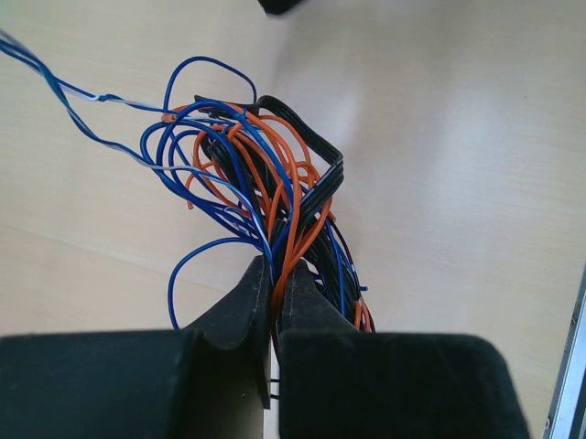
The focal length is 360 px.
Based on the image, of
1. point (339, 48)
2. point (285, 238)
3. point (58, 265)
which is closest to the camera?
point (285, 238)

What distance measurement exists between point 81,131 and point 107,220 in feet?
0.231

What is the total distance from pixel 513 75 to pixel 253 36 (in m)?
0.173

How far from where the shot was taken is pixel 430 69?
0.230m

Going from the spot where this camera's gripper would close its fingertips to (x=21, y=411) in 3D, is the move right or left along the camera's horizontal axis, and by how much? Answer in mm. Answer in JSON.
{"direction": "left", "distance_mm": 17}

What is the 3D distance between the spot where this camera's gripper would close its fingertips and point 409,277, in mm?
108

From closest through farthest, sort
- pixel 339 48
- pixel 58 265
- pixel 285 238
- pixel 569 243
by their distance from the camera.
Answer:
pixel 285 238
pixel 569 243
pixel 339 48
pixel 58 265

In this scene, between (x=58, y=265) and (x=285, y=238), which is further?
(x=58, y=265)

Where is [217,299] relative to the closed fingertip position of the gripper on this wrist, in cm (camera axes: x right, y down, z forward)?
(-4.7, 3.4, 9.2)

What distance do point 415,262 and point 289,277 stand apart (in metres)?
0.131

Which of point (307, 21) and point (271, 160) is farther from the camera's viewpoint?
point (307, 21)

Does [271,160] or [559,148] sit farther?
[559,148]

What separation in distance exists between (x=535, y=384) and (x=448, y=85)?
7.45 inches

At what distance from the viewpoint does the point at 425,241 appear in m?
0.224

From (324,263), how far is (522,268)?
0.146 m

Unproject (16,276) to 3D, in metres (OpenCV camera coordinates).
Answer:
(-0.210, 0.039, 0.266)

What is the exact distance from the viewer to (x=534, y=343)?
0.689 feet

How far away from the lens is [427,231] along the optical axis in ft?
0.734

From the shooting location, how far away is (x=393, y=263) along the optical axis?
0.740 ft

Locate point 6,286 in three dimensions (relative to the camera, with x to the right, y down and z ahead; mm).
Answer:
(-217, 47, 267)

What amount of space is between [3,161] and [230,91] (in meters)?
0.188

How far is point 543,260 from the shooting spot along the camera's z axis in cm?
21.2

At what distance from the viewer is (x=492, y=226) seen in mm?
218

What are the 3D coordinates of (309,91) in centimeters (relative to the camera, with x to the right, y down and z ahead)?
(1.0, -9.0, 24.1)

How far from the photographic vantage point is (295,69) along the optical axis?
0.244 metres

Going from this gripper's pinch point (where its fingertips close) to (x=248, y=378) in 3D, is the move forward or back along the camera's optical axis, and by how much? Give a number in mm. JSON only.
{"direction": "back", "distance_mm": 83}

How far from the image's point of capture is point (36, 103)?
274mm
